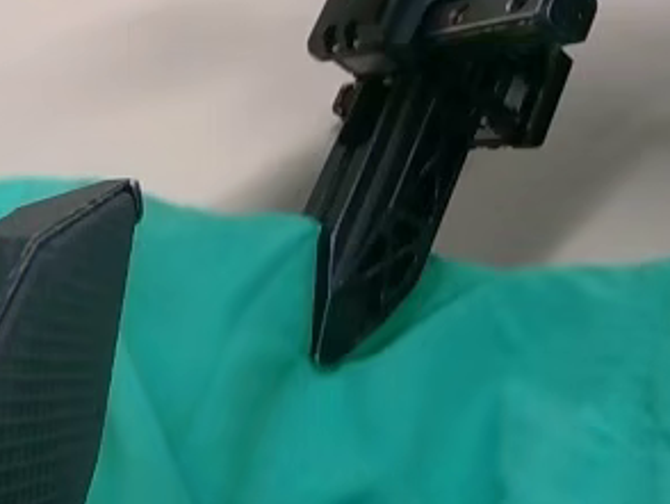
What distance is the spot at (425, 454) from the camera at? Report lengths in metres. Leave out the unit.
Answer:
0.22
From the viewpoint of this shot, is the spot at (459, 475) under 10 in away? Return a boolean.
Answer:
True
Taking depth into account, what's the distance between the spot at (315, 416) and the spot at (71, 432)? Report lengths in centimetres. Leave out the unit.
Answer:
14
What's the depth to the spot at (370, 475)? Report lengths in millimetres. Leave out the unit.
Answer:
214
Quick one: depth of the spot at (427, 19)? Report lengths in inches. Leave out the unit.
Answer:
8
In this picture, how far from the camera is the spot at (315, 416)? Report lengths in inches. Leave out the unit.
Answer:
9
